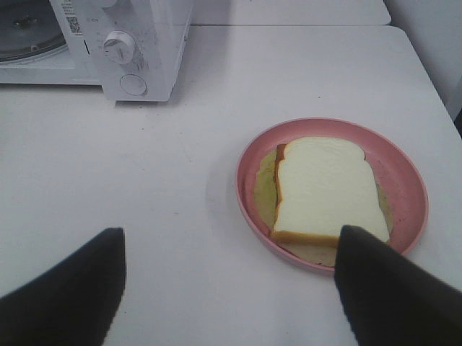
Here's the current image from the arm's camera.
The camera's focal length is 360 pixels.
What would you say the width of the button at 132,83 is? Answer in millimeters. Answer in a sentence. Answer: To grasp the button at 132,83, the gripper must open about 35 mm.
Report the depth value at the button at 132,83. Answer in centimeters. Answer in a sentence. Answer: The distance between the lens and the button at 132,83 is 50.1 cm.
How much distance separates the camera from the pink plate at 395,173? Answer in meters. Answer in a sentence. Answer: The pink plate at 395,173 appears at a camera distance of 0.427 m.
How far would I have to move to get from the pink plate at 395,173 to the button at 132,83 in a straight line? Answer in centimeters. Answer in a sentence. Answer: The estimated distance from the button at 132,83 to the pink plate at 395,173 is 35.9 cm.
